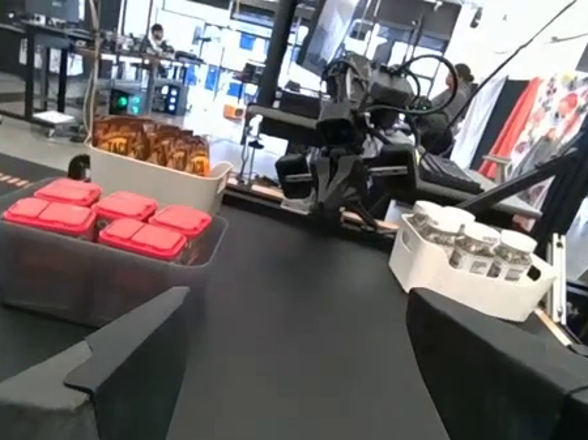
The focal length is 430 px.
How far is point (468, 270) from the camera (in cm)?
56.3
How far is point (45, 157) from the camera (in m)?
3.66
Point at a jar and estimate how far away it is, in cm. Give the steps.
Position in the image: (472, 256)
Edges: (455, 242), (493, 253)
Span in the image = √((493 − 455)² + (253 − 242)²) = 40 px
Actual span ≈ 5.3 cm
Distance = focal length × actual span / span in the image = 430 × 5.3 / 40 = 57.0 cm
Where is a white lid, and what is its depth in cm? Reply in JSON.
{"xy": [515, 240], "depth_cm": 58.1}
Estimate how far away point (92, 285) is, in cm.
34.9
